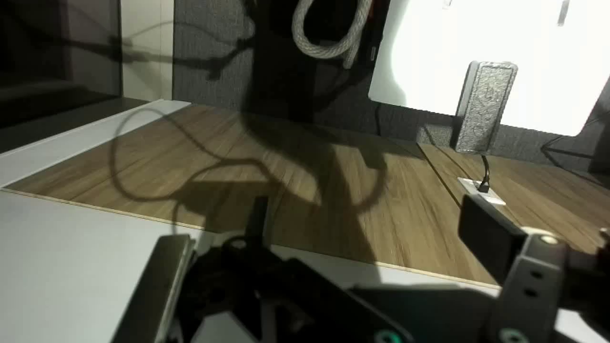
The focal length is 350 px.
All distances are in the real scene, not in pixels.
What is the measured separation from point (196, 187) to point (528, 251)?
732 mm

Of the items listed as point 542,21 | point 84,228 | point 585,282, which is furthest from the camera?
point 84,228

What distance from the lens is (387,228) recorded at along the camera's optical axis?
736 millimetres

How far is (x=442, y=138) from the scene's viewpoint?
4.549 ft

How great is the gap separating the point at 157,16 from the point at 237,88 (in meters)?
0.40

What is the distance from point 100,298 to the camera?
0.45 meters

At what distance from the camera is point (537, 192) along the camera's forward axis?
109.0cm

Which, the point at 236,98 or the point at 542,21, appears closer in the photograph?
the point at 542,21

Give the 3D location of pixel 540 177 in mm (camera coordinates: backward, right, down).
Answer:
(-1235, 833, 23)

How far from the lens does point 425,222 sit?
2.585 feet

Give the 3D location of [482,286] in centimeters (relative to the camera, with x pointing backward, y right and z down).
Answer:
(-60.0, 30.6, 19.8)

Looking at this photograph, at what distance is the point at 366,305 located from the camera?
0.08m

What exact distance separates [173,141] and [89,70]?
63.6 cm

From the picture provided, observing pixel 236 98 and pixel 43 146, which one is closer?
pixel 43 146

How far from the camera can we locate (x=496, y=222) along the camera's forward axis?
0.13 metres

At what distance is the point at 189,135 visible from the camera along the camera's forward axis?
1.09 m

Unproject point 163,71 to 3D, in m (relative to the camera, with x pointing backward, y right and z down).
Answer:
(-1.423, -0.572, -0.406)

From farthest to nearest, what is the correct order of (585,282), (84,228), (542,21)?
1. (84,228)
2. (542,21)
3. (585,282)

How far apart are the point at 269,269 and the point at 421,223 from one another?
744 mm

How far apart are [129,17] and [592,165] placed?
6.281 ft

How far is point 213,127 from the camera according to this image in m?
1.19

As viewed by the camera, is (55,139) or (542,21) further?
(55,139)

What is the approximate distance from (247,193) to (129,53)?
3.239ft
